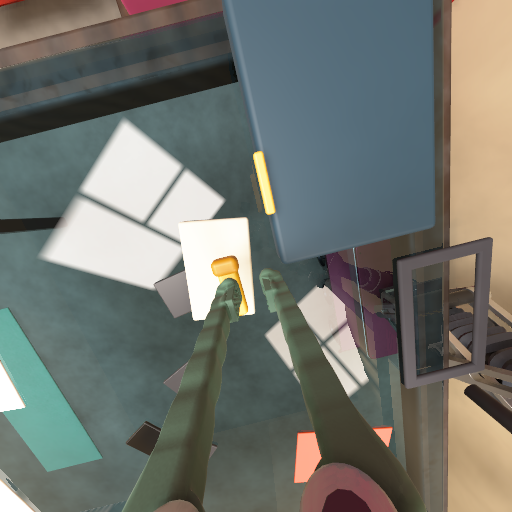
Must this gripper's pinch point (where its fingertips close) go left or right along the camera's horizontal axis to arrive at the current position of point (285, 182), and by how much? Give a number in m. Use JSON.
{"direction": "right", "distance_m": 0.035}

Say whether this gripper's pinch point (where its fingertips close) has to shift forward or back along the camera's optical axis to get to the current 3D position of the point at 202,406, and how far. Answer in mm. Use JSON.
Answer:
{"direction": "back", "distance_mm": 106}

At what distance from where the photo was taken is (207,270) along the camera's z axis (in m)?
0.255

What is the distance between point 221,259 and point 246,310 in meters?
0.064

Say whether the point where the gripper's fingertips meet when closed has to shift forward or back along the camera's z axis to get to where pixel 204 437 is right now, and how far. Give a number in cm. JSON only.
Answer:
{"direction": "back", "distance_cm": 11.1}

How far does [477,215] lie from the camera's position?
0.775 m

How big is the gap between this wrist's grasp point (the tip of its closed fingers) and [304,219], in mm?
92

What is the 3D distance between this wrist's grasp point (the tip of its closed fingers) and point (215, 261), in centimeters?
4.8

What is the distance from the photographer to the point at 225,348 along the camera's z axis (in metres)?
0.105

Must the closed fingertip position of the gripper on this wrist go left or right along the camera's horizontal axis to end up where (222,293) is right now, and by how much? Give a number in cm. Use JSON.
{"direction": "left", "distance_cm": 2.2}

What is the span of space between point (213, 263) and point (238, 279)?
0.031 m

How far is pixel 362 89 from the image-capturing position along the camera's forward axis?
6.93 inches

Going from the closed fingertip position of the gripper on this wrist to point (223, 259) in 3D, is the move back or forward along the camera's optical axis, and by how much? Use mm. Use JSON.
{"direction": "forward", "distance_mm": 22}

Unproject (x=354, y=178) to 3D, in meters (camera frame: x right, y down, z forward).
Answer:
(0.101, -0.079, 0.194)

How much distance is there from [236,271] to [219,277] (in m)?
0.019

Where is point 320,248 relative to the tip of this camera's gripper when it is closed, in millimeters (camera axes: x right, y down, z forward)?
(76, -36, 39)

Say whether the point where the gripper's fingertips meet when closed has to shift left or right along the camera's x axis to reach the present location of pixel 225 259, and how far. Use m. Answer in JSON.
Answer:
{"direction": "left", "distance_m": 0.026}

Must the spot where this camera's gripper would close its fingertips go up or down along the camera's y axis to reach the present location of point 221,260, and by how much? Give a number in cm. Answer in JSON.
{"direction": "up", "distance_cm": 2.3}

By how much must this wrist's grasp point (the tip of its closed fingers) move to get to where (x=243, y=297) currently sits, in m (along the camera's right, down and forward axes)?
(-0.009, 0.017, 0.035)

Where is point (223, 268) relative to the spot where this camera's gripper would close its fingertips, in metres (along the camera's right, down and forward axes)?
(-0.028, -0.015, 0.020)
